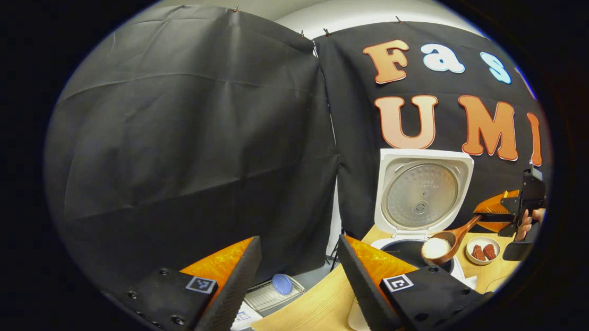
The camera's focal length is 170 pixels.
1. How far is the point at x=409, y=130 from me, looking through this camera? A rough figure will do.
Around 0.71 meters
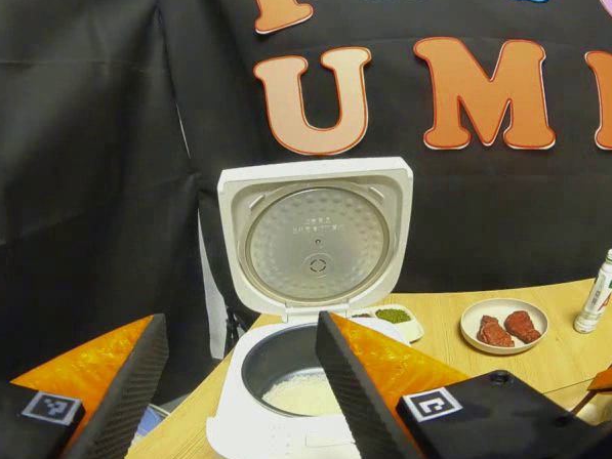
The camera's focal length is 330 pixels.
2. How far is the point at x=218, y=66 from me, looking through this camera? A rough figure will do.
Around 0.92 meters
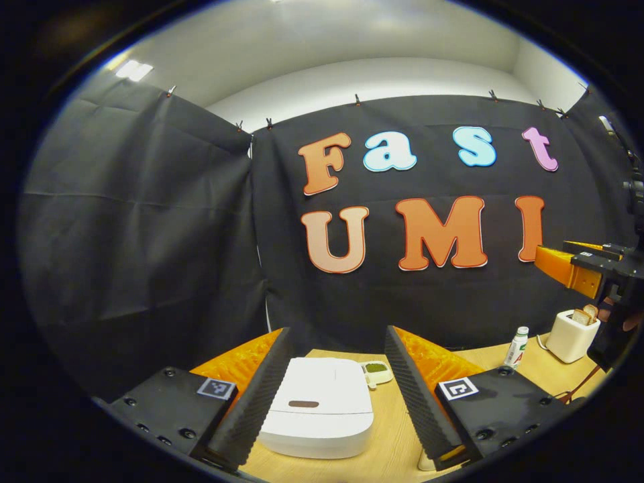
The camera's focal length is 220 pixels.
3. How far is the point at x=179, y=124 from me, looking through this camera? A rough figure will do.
Around 0.73 meters
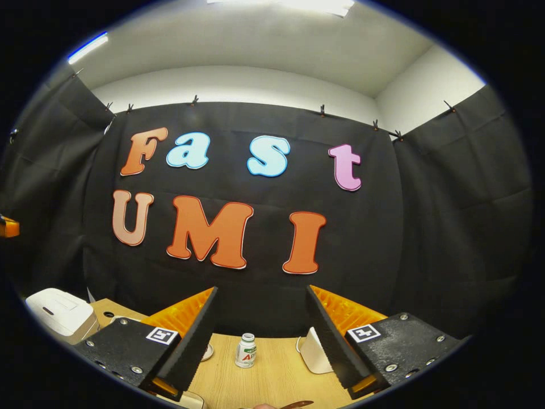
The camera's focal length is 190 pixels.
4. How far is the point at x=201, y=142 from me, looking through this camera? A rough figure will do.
Around 0.77 meters
